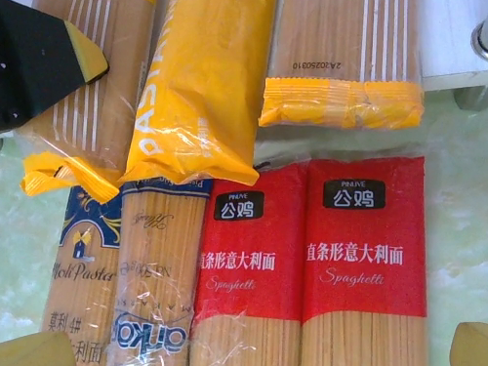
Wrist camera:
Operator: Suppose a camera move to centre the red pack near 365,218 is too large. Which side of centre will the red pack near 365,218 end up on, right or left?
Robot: left
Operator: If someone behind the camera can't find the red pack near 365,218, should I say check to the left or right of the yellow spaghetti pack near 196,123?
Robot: right
